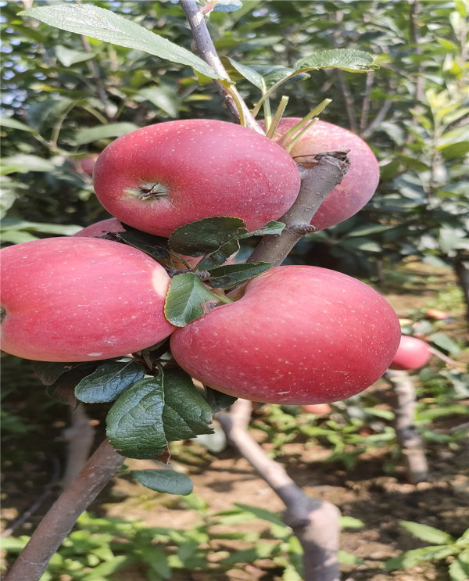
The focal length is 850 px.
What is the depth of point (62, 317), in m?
0.297
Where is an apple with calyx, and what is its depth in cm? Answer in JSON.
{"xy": [292, 338], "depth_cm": 30.2}
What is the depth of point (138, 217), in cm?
32.6
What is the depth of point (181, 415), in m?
0.310
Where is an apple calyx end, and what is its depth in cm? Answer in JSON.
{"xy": [149, 191], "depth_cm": 32.0}
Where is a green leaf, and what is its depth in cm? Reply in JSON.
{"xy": [115, 32], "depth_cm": 30.3}
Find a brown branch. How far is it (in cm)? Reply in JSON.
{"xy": [303, 206], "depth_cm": 34.8}
